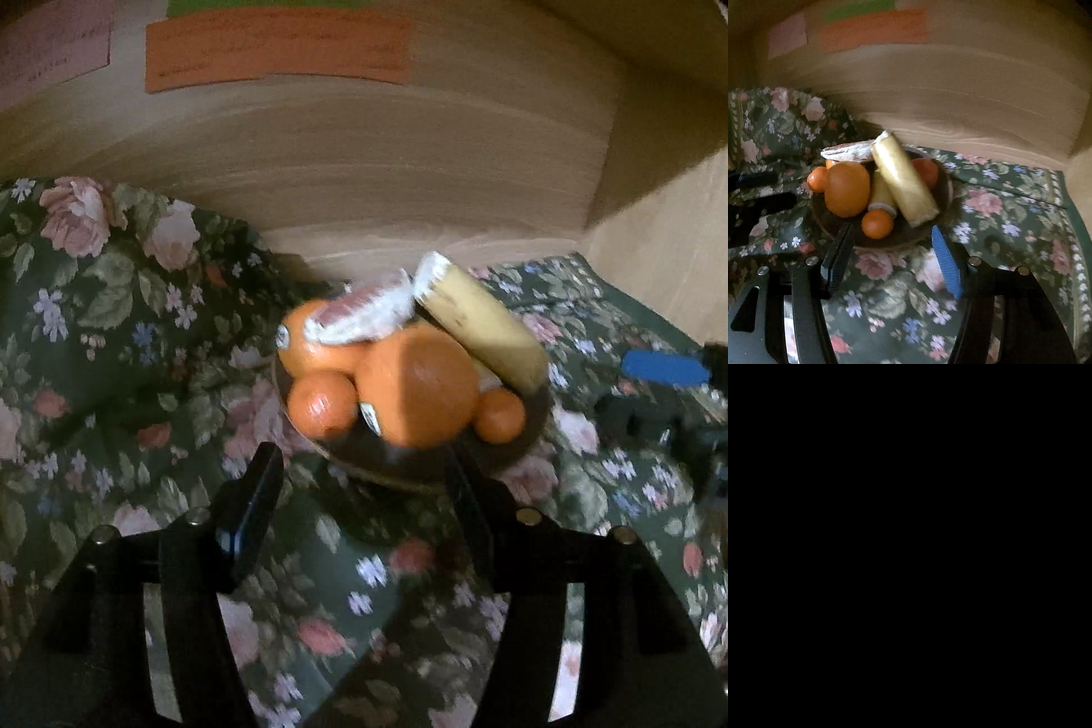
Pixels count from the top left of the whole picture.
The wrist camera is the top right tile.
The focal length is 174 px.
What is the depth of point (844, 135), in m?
0.31
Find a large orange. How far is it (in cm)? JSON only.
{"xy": [847, 189], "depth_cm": 17.5}
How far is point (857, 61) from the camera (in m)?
0.25
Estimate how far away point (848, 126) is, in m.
0.31
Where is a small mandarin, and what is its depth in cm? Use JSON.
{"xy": [877, 223], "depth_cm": 17.7}
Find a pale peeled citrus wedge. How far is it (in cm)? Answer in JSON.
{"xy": [848, 152], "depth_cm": 20.8}
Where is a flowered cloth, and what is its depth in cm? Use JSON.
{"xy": [995, 212], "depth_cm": 20.9}
